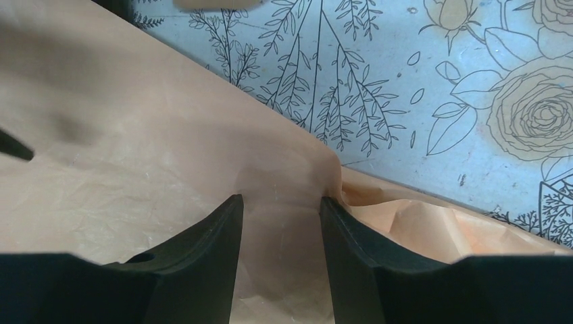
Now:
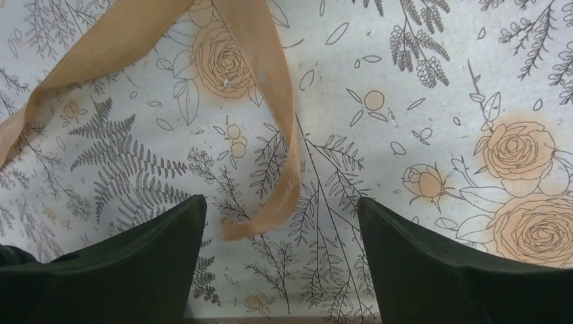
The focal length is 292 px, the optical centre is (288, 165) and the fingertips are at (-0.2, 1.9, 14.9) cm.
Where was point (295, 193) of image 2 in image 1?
out of view
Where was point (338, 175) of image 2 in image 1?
out of view
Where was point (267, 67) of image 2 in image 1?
out of view
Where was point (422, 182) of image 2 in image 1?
[447, 5]
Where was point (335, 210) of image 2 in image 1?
[328, 17]
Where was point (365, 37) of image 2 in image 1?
out of view
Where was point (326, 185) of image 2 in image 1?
out of view
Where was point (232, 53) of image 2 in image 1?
out of view
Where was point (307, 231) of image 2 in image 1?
[283, 37]
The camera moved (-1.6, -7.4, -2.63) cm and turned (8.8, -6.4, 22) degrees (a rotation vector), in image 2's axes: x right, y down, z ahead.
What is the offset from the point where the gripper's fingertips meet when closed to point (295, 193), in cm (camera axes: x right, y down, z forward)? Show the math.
In image 1: out of view, so can't triangulate
Depth by eye ≈ 16.1 cm
Right of the camera = (x - centre x) × depth / focal length = (295 - 288) × 16.1 / 292 = 0.4 cm
Down from the camera = (y - centre y) × depth / focal length = (193 - 165) × 16.1 / 292 = 1.5 cm
Offset = (right, down, depth) - fingertips = (0.4, 1.5, 16.1) - (-0.2, 1.9, 14.9) = (0.6, -0.4, 1.2) cm
Would the fingertips close on that exact spot? maybe
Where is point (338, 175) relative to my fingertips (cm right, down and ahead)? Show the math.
In image 1: out of view, so can't triangulate
Depth by eye ≈ 15.2 cm
Right of the camera = (x - centre x) × depth / focal length = (338 - 288) × 15.2 / 292 = 2.6 cm
Down from the camera = (y - centre y) × depth / focal length = (175 - 165) × 15.2 / 292 = 0.5 cm
Offset = (right, down, depth) - fingertips = (2.6, 0.5, 15.2) - (-0.2, 1.9, 14.9) = (2.8, -1.4, 0.3) cm
Would the fingertips close on that exact spot? maybe
